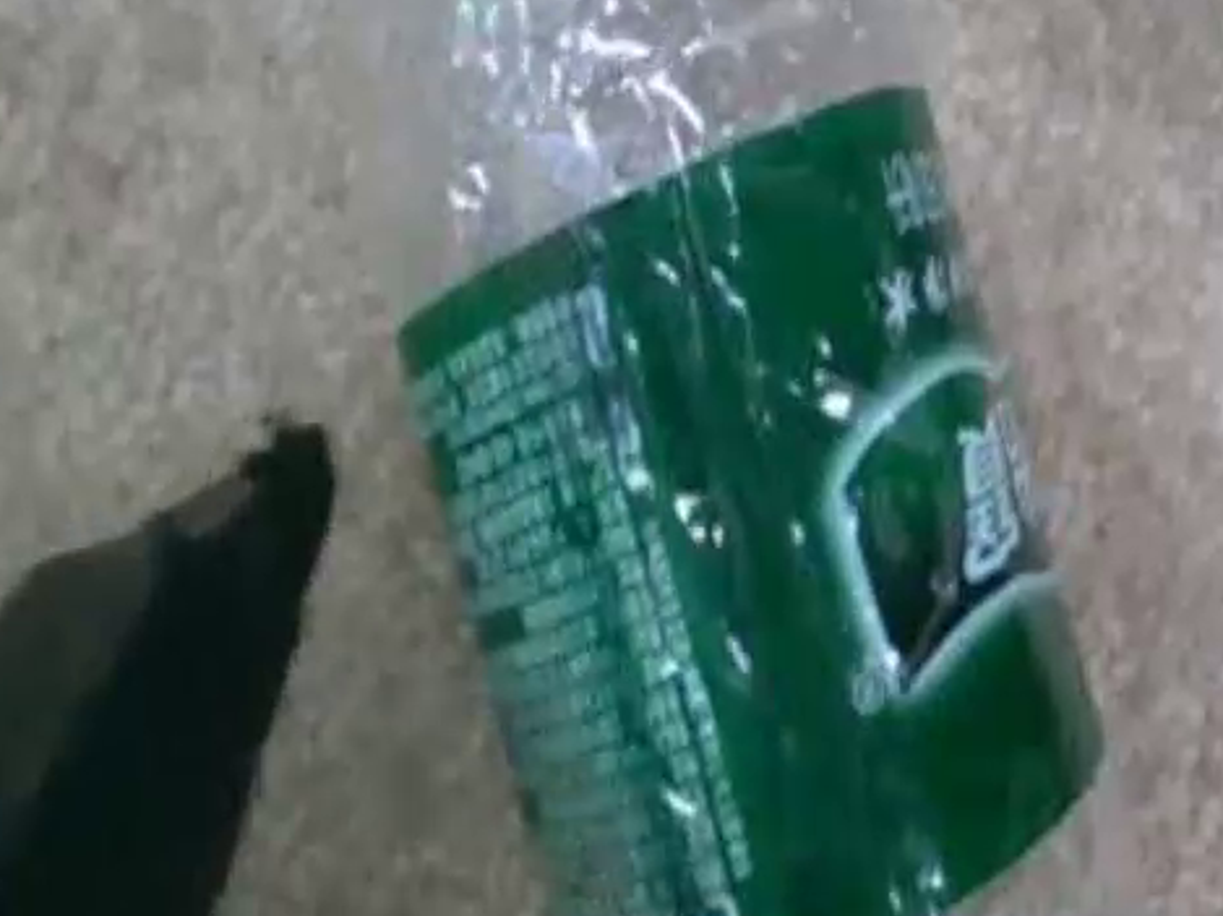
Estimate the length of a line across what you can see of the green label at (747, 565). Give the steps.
Actual size: about 5.2 cm
Endpoints: (480, 639), (1028, 488)
Size in the image = sqrt((1028 - 480)^2 + (639 - 488)^2) = 568 px
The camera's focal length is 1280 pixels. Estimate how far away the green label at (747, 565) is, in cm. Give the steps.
Distance = focal length * actual size / size in the image = 1280 * 5.2 / 568 = 11.7 cm
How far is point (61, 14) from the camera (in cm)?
15.7
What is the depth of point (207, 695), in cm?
10.0
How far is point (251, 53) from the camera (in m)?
0.162
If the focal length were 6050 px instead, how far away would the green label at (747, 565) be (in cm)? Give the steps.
Distance = focal length * actual size / size in the image = 6050 * 5.2 / 568 = 55.4 cm
